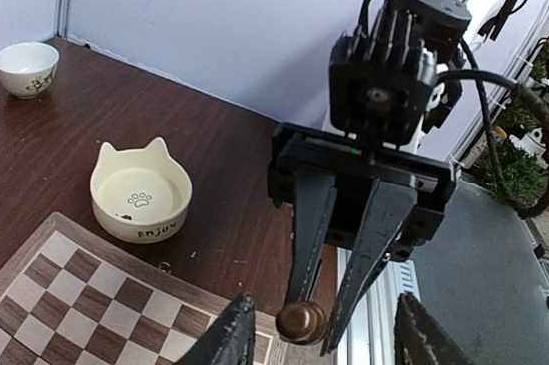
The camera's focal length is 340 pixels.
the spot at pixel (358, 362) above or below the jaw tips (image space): below
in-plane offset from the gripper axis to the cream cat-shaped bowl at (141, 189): 23.4 cm left, then 13.4 cm down
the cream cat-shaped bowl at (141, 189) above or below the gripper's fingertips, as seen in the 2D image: above
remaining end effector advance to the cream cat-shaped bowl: 25.5 cm
